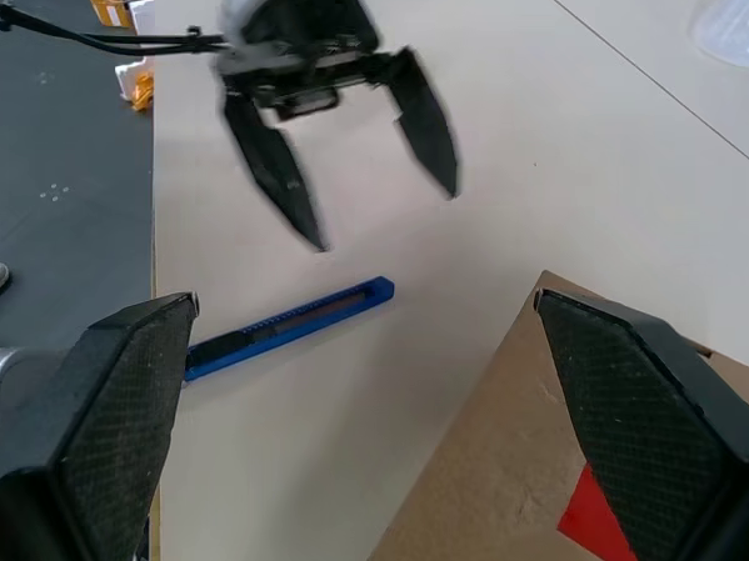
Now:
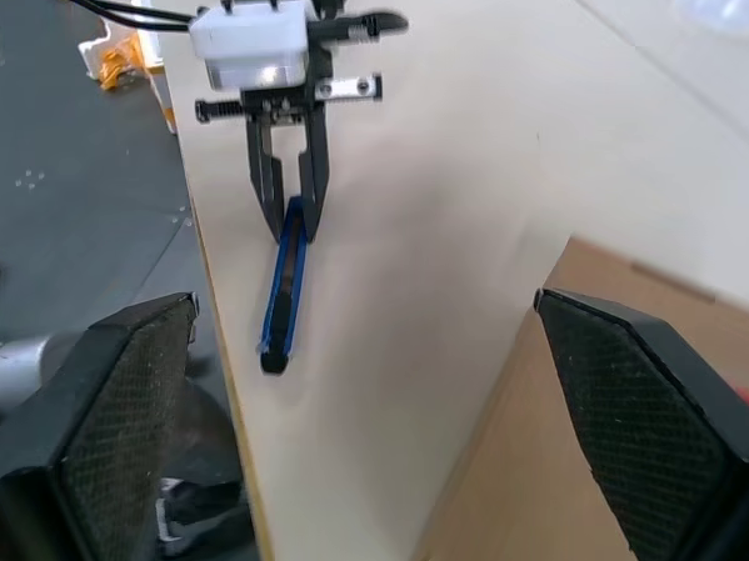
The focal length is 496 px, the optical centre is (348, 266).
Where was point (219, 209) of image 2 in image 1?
[183, 222]
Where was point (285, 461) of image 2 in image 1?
[201, 505]
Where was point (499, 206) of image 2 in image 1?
[483, 237]
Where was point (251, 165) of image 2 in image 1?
moved
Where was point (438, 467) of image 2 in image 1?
[373, 529]
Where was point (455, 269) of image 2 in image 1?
[425, 302]
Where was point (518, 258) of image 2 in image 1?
[497, 294]
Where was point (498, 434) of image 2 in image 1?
[426, 498]
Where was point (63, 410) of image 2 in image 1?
on the gripper
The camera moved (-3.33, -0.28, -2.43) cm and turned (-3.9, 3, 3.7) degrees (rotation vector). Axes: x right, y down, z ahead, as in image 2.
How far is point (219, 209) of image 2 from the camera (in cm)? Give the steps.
Match in image 1: (183, 222)
Lens distortion: small
Corrected for the turn = (183, 222) rotated by (3.9, -3, -3.7) degrees = (149, 198)
Disparity in x = 149 - 219 = -70 px
Pixels from centre = 149 - 348 = -199 px
Depth = (focal length × move right - pixels from centre × move ahead) / disparity = (496 × (-3.33) - (-199) × (-2.43)) / (-70) = (-1651.68 - 483.57) / (-70) = -2135.25 / (-70) = 30.5 cm
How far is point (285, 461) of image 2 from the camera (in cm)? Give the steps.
Match in image 1: (201, 505)
Lens distortion: small
Corrected for the turn = (201, 505) rotated by (3.9, -3, -3.7) degrees = (192, 478)
Disparity in x = 192 - 285 = -93 px
Pixels from centre = 192 - 348 = -156 px
Depth = (focal length × move right - pixels from centre × move ahead) / disparity = (496 × (-3.33) - (-156) × (-2.43)) / (-93) = (-1651.68 - 379.08) / (-93) = -2030.76 / (-93) = 21.8 cm
